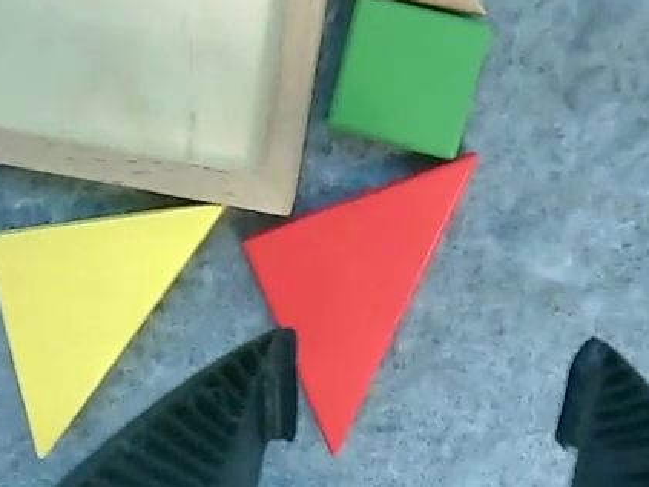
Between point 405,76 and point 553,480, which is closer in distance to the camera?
point 405,76

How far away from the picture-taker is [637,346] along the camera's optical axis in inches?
7.83

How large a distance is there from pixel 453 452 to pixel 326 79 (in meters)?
0.116

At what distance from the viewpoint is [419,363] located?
0.204 meters

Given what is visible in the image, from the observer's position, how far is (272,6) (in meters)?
0.180

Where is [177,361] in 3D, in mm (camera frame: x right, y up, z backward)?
(-44, -35, -208)

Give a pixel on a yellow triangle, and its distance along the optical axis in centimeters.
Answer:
(82, 289), 19.5 centimeters

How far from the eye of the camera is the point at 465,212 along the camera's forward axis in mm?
194

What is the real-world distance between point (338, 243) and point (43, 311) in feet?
0.279

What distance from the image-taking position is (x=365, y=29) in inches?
6.91

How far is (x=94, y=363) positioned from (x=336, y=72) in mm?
106

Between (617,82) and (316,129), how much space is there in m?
0.081

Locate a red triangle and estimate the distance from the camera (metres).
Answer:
[352,272], 0.189 metres

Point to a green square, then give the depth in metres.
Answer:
[410, 72], 0.177 metres

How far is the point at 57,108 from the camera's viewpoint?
0.192 m

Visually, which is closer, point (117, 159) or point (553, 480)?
point (117, 159)

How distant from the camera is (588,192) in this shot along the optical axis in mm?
190

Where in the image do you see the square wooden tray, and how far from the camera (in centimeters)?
(304, 34), 17.7 centimeters

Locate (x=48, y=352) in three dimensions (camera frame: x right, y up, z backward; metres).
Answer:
(-0.078, -0.031, -0.199)

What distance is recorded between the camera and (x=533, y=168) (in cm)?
19.0
